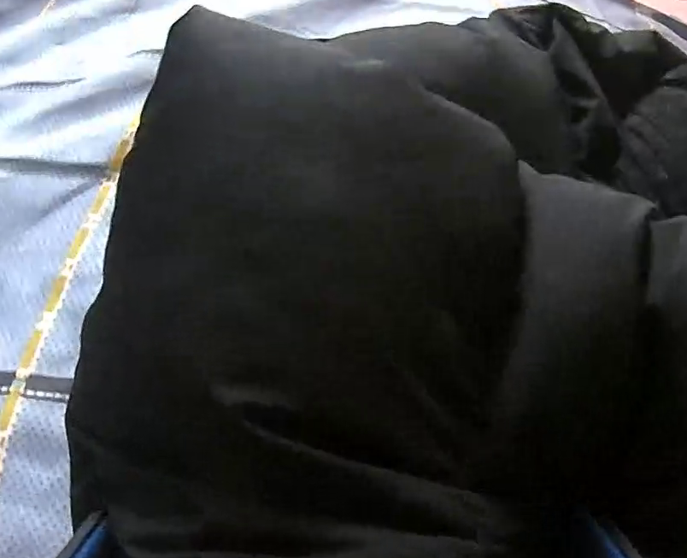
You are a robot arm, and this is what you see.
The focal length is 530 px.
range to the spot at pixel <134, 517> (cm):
8.9
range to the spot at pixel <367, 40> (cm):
14.3
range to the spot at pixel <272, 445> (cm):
8.5
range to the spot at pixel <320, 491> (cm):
8.4
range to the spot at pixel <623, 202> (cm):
9.6
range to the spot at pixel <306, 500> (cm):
8.4
